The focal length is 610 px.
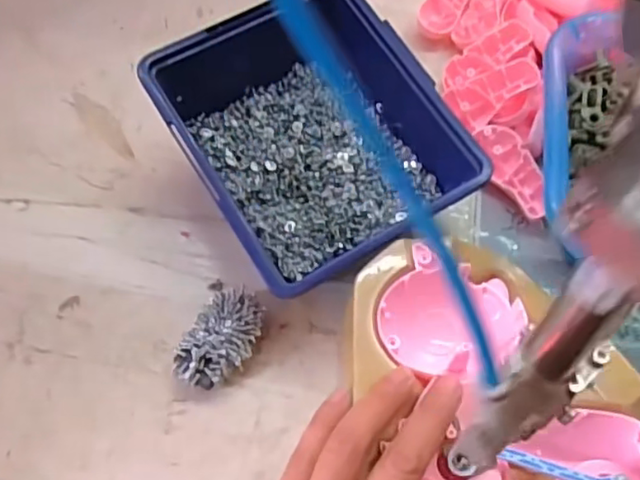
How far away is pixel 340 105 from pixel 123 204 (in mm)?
153

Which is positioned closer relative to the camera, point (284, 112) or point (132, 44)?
point (284, 112)

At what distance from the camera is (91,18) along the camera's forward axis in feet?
1.51

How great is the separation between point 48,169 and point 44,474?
0.19m

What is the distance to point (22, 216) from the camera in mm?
382

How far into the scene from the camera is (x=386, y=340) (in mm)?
298

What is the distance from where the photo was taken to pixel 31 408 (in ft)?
1.08

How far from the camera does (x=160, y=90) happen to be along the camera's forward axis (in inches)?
13.34

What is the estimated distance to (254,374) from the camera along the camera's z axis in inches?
13.41

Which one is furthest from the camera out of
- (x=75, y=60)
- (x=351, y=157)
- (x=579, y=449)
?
(x=75, y=60)

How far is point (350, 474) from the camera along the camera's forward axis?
249 millimetres

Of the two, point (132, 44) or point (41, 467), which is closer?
point (41, 467)

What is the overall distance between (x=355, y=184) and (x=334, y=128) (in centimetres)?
4.0

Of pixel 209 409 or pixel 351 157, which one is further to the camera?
pixel 351 157

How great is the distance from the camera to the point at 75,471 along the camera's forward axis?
0.32 meters

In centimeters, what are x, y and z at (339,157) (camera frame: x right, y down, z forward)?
(1.2, -5.2, 38.6)

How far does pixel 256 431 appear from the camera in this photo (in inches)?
12.81

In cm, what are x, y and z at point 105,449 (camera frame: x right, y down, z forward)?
(-11.4, 11.1, 32.2)

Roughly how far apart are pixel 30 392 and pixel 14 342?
0.03 m

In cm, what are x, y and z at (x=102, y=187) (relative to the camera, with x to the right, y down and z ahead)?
(-14.2, -3.4, 39.5)

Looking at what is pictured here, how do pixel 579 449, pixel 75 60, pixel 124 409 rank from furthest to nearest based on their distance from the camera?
pixel 75 60 > pixel 124 409 > pixel 579 449

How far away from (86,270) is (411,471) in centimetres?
22.6

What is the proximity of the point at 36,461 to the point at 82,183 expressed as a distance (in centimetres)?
17.2
